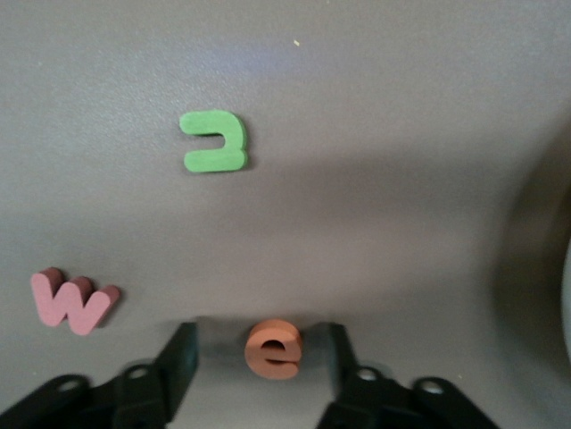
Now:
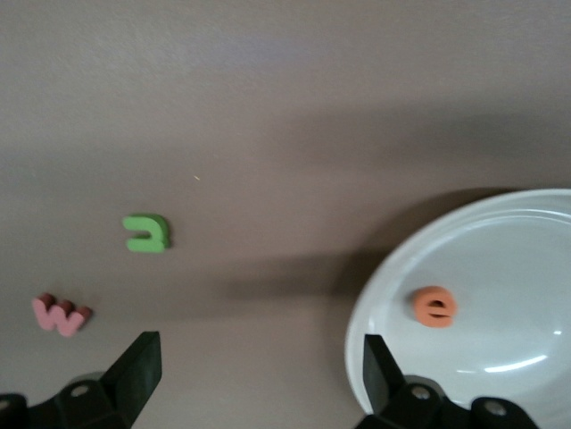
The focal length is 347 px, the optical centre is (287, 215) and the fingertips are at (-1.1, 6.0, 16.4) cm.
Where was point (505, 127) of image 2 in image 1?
out of view
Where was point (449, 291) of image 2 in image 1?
out of view
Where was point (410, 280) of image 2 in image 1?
out of view
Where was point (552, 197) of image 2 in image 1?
out of view
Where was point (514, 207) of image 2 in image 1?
out of view
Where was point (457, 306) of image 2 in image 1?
out of view
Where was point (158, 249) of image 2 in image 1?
[236, 164]
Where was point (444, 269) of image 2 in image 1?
out of view
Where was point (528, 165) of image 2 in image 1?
out of view
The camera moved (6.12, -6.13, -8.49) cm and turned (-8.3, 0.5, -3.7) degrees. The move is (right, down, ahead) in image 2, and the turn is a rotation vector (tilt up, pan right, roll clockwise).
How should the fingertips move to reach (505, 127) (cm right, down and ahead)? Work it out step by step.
Same point in image 1: out of view, so can't triangulate
Estimated depth: about 18.3 cm
Right of the camera = (x - centre x) * depth / focal length = (505 - 287) * 18.3 / 347 = 11.5 cm
Down from the camera = (y - centre y) * depth / focal length = (127 - 215) * 18.3 / 347 = -4.6 cm
Offset = (right, down, depth) - fingertips = (11.5, -4.6, 18.3) - (-1.1, 6.0, 16.4) = (12.6, -10.6, 1.9) cm
Would the fingertips close on that exact spot? no
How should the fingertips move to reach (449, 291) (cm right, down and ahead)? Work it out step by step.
Same point in image 1: out of view, so can't triangulate
Estimated depth: about 21.1 cm
Right of the camera = (x - centre x) * depth / focal length = (449 - 287) * 21.1 / 347 = 9.9 cm
Down from the camera = (y - centre y) * depth / focal length = (291 - 215) * 21.1 / 347 = 4.6 cm
Offset = (right, down, depth) - fingertips = (9.9, 4.6, 21.1) - (-1.1, 6.0, 16.4) = (11.0, -1.4, 4.7) cm
Would the fingertips close on that exact spot? no
